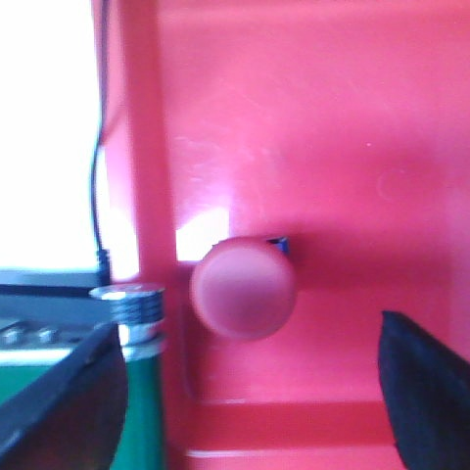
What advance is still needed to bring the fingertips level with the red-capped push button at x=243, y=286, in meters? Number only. 0.05
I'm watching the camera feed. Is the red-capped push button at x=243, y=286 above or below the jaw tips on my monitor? above
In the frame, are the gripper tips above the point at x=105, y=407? yes
